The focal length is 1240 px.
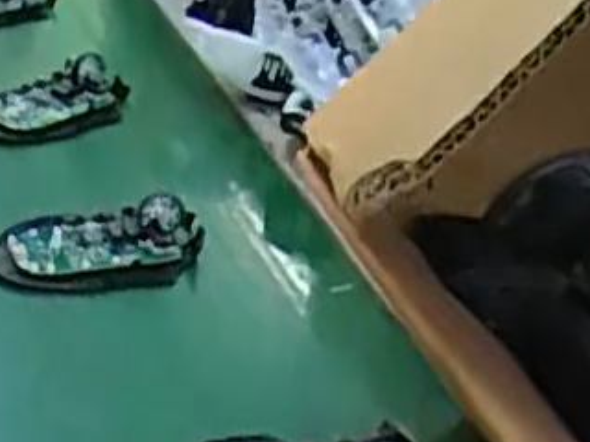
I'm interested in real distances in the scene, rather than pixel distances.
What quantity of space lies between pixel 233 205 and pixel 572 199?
0.823 ft

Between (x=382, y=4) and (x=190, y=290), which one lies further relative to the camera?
(x=382, y=4)

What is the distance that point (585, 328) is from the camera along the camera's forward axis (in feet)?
1.664

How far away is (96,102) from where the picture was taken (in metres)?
0.795

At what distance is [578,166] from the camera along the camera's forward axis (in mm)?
532

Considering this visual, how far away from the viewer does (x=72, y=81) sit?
79.7 cm

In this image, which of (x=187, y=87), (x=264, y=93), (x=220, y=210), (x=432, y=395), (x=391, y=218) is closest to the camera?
(x=391, y=218)

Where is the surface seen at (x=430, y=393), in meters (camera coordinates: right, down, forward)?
(0.068, 0.087, 0.639)

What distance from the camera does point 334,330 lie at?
0.658 meters

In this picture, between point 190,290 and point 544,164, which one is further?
point 190,290

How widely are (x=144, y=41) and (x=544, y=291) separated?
0.529m

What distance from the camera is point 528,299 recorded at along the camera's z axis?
510mm

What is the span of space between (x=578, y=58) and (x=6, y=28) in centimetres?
50.9

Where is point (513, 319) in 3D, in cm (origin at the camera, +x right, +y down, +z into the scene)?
(8.8, 4.0, 51.2)

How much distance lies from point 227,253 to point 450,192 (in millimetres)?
172

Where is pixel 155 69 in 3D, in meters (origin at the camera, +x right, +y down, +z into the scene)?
(-0.105, -0.115, 0.933)

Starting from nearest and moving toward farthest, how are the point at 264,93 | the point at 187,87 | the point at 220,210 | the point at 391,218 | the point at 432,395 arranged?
1. the point at 391,218
2. the point at 432,395
3. the point at 220,210
4. the point at 264,93
5. the point at 187,87

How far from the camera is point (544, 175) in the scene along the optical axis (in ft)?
1.782

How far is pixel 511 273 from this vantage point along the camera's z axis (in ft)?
1.712

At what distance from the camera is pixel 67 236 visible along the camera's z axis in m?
0.659

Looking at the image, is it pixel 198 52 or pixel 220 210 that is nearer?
pixel 220 210

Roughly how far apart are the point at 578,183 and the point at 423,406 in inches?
6.49

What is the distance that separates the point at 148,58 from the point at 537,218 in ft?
1.538
